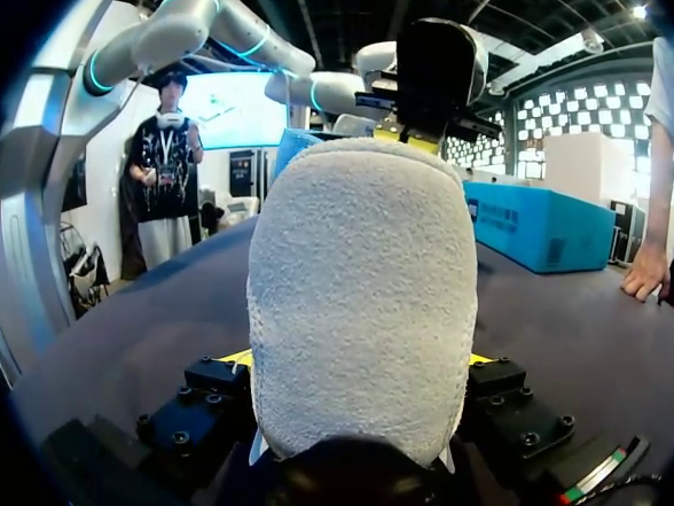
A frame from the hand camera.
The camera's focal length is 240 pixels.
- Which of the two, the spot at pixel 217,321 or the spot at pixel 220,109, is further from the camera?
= spot at pixel 220,109
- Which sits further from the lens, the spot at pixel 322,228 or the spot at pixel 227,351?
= spot at pixel 227,351
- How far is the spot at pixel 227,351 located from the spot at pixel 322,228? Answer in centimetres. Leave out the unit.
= 14.8
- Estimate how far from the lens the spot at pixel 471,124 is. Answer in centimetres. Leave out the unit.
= 16.1
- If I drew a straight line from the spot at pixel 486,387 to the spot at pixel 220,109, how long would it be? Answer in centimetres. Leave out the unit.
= 206.7
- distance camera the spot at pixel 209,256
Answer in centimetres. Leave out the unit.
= 38.3
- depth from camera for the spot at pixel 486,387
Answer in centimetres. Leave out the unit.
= 6.3
